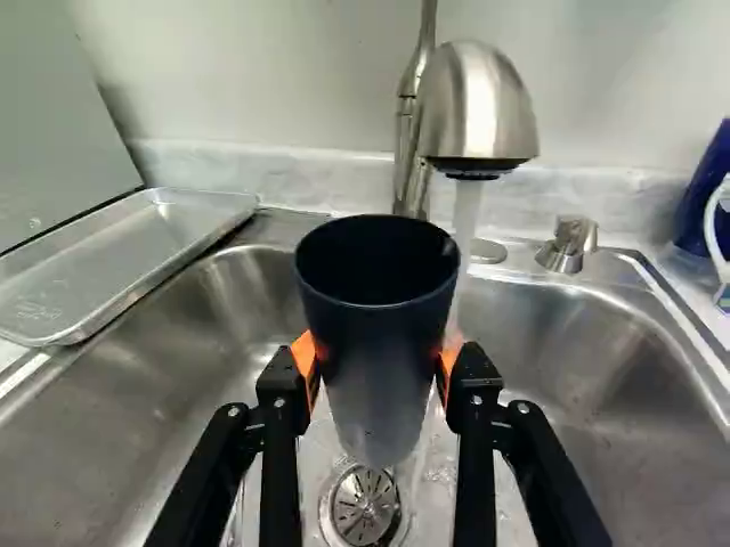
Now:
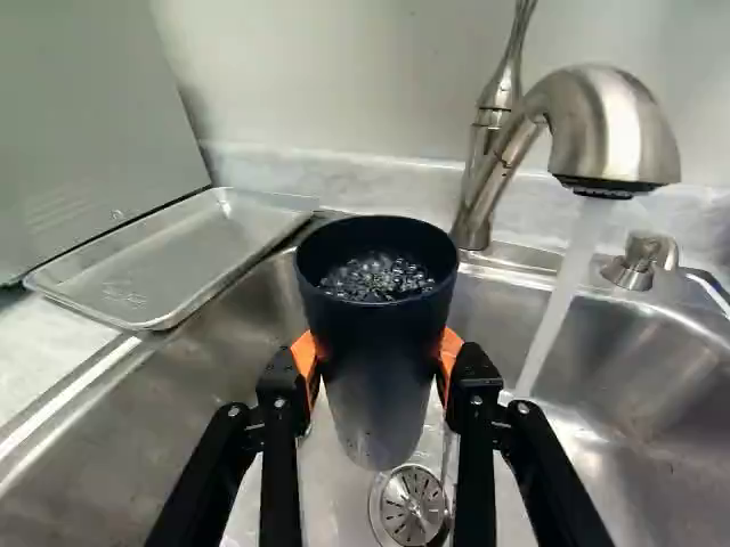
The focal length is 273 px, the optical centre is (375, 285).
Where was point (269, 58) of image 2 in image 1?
[193, 49]
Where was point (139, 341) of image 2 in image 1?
[48, 357]
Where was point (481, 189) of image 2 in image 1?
[408, 179]
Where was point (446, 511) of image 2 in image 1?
[397, 504]
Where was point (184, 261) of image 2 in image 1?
[105, 269]
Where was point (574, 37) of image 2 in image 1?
[495, 22]
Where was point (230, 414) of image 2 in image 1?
on the gripper
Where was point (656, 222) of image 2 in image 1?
[587, 206]
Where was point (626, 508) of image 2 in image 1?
hidden
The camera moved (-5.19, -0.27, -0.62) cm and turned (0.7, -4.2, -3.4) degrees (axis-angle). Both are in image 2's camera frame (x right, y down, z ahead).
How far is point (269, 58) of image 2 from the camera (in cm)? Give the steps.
Match in image 1: (193, 49)
Lens distortion: too large to triangulate
Depth ≈ 41.4 cm
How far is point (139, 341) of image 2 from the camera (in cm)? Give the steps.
Match in image 1: (48, 357)
Lens distortion: too large to triangulate
Depth ≈ 26.5 cm
